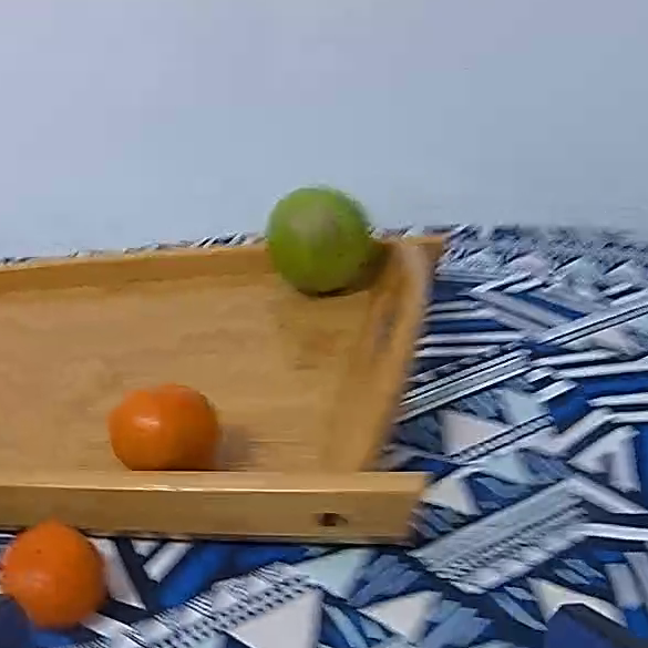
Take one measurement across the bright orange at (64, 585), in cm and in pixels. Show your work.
Physical span: about 3.4 cm
Endpoints: (17, 538), (92, 613)
Apparent span = sqrt((92 - 17)^2 + (613 - 538)^2) = 106 px
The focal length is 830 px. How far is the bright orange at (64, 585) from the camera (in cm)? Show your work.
Distance = focal length * physical span / apparent span = 830 * 3.4 / 106 = 26.6 cm
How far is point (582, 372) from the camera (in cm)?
37.5
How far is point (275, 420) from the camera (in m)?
0.343
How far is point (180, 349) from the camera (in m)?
0.414
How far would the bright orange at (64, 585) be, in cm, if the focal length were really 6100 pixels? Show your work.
Distance = focal length * physical span / apparent span = 6100 * 3.4 / 106 = 195.7 cm
